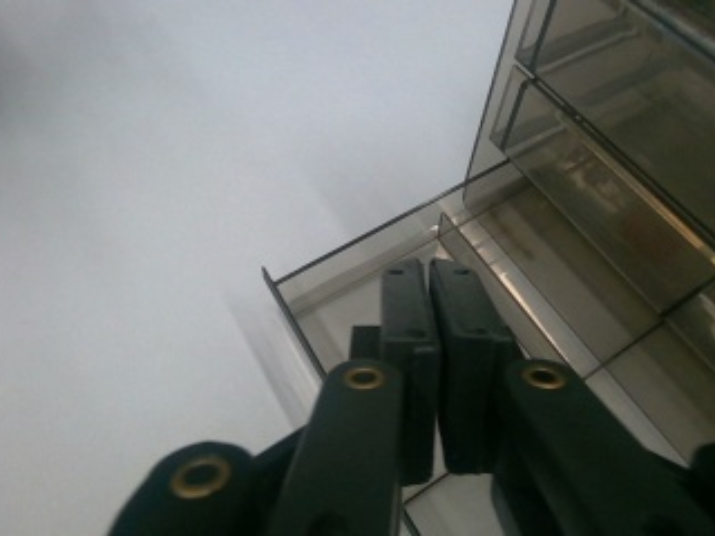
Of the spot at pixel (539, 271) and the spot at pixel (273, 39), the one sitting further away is the spot at pixel (273, 39).
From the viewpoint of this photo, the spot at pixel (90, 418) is six inches away.
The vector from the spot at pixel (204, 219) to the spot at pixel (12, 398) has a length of three inches.
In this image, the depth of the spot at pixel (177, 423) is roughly six inches.
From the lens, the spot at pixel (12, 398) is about six inches away.
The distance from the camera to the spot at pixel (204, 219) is eight inches.
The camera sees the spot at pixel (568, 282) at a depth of seven inches.
